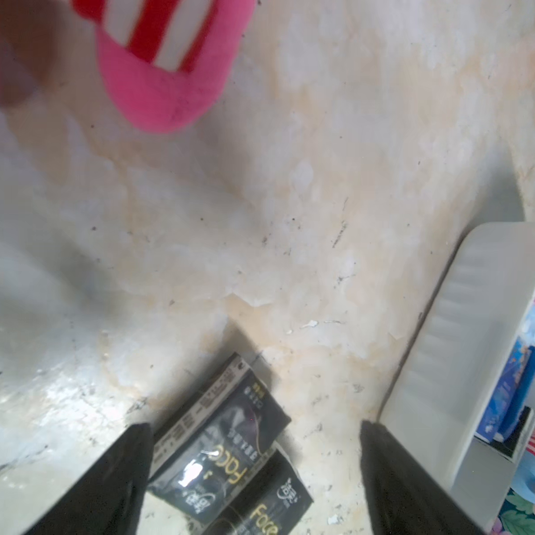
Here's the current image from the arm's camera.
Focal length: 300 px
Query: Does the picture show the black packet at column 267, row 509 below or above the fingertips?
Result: below
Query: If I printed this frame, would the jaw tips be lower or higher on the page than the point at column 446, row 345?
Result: lower
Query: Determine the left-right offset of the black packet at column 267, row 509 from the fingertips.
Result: 0.3 cm to the right
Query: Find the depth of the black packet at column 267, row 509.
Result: approx. 16.0 cm
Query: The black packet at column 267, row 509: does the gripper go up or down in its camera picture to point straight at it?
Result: down
